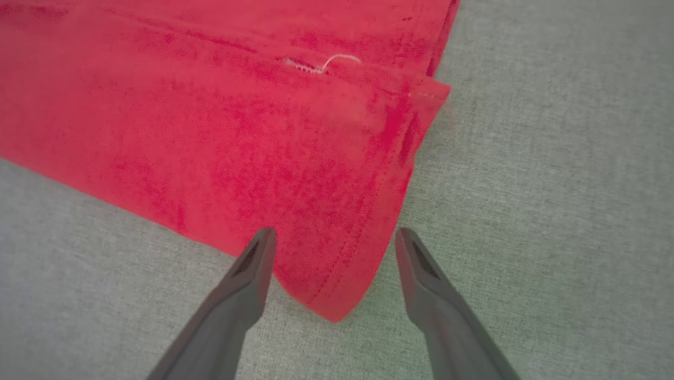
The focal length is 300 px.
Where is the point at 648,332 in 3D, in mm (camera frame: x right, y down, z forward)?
(140, 64, 132)

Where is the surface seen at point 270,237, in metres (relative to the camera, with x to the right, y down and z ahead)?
(-0.022, 0.016, 0.101)

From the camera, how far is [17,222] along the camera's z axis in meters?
0.155

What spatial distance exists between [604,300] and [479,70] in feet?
0.393

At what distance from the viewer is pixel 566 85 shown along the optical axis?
147 millimetres

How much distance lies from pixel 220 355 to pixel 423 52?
0.143 m

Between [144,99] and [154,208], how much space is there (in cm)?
5.5

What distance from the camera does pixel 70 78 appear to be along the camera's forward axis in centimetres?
15.3

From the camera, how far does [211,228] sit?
0.458ft

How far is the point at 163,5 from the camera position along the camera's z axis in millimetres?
156

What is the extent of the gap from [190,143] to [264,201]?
47 mm

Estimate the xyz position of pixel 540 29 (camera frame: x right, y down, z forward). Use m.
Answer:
(0.105, -0.083, 0.153)

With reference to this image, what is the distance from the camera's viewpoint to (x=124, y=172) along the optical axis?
0.145 m

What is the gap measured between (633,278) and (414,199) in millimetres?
105

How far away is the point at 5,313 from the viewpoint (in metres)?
0.153

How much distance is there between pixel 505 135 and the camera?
14.4cm

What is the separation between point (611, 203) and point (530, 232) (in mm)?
41

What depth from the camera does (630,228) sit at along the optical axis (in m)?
0.137
